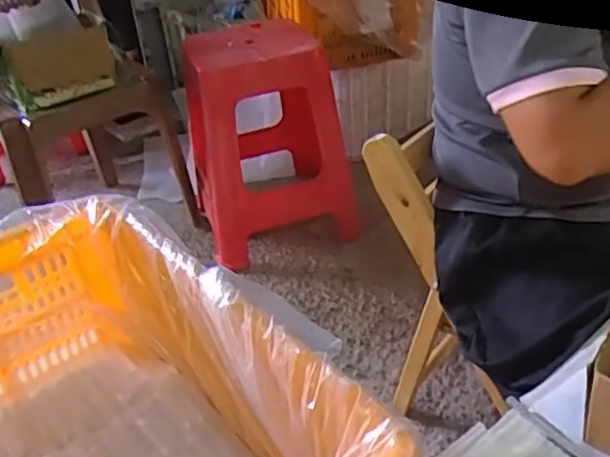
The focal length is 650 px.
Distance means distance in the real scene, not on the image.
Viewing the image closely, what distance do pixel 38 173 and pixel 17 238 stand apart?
661 millimetres

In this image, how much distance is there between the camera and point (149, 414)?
2.305 ft

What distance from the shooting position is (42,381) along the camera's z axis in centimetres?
73.6

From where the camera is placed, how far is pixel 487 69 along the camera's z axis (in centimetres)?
63.9

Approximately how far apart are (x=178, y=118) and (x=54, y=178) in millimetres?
400

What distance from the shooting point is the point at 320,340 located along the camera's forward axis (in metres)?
0.769

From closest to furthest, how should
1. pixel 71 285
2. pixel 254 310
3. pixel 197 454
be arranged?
pixel 254 310 → pixel 197 454 → pixel 71 285

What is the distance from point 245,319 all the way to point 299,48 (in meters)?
0.872

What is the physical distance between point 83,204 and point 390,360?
737 mm

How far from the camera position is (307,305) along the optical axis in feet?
4.500

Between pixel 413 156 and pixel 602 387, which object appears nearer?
pixel 602 387

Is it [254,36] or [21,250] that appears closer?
[21,250]

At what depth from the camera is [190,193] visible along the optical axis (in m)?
1.568

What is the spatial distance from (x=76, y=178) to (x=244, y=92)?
27.70 inches

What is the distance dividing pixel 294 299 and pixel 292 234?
0.193 m

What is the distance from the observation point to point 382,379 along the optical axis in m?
1.214

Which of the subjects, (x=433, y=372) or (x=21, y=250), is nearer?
(x=21, y=250)

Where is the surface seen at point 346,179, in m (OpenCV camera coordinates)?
(0.094, -0.110, 1.466)

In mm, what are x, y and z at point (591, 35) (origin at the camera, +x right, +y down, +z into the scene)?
(255, -172, 582)

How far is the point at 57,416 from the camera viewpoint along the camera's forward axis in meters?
0.714

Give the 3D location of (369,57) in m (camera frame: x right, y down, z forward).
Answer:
(0.150, -0.398, 1.523)

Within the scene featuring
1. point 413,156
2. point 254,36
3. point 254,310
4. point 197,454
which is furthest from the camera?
point 254,36

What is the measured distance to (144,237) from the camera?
2.121 ft
